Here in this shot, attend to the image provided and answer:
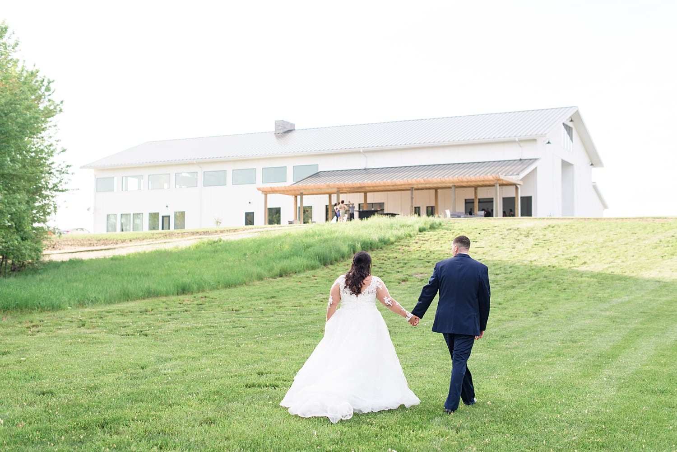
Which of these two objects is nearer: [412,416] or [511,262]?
[412,416]

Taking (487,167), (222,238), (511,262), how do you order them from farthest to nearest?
(487,167)
(222,238)
(511,262)

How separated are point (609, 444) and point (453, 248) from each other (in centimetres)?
232

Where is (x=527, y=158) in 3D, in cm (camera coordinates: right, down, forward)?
(1142, -405, 3838)

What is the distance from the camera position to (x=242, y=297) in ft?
54.5

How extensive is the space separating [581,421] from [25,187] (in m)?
20.5

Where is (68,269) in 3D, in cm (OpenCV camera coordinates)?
(-933, 149, 2195)

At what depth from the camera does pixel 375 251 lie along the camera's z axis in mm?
24906

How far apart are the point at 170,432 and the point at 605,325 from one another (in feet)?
31.1

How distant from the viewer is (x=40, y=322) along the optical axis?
13234 mm

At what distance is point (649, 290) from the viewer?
16891 millimetres

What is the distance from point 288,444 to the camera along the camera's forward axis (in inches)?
209

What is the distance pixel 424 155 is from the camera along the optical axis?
4144cm

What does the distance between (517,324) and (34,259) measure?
56.5ft

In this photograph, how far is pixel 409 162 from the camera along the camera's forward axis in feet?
137

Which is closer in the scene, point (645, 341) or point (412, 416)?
point (412, 416)

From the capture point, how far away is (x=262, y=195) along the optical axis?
45.9 meters

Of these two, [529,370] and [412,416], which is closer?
[412,416]

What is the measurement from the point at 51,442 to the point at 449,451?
330cm

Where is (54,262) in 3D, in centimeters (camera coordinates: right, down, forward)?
(-1094, 142, 2444)

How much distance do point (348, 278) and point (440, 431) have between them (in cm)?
179

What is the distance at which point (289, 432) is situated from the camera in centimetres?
559

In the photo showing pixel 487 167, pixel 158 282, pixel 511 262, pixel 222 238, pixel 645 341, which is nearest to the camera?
pixel 645 341
